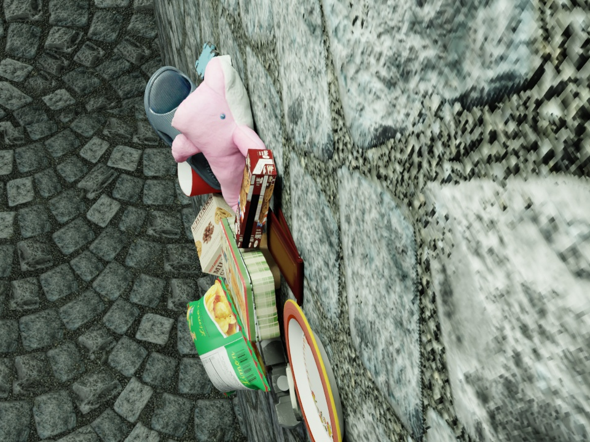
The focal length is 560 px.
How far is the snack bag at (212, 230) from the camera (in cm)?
112.8
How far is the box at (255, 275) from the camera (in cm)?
87.0
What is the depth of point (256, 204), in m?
0.762
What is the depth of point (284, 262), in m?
0.757
